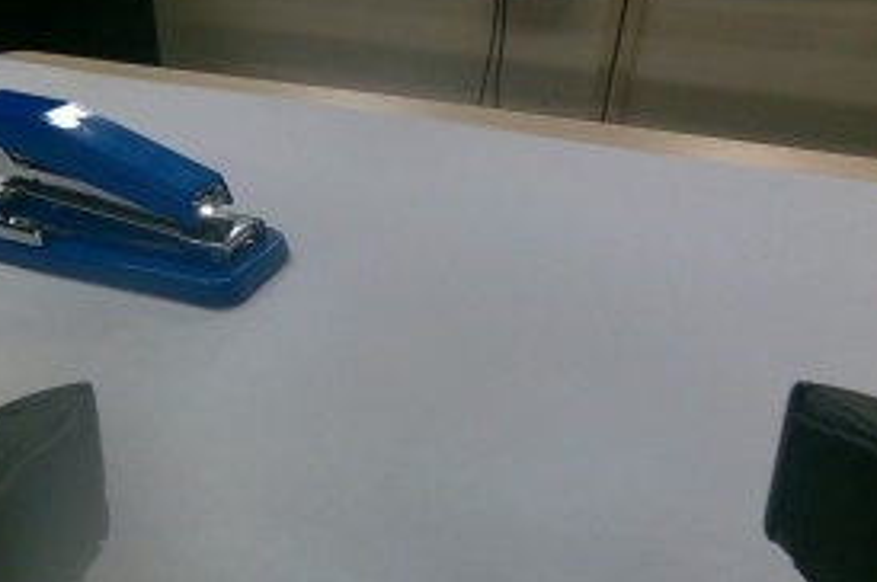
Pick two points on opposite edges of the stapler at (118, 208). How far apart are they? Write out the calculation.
Physical size ≈ 5.9 cm
Opposite edges: (103, 281), (135, 131)
Apparent size = √((135 - 103)² + (281 - 131)²) = 153 px
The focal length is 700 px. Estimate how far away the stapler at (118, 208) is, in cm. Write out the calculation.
Distance = focal length × physical size / apparent size = 700 × 5.9 / 153 = 27.0 cm
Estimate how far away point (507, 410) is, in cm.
20.8
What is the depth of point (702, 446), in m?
0.194
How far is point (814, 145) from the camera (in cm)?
131.5
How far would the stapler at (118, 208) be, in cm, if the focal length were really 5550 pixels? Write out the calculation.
Distance = focal length × physical size / apparent size = 5550 × 5.9 / 153 = 214.0 cm
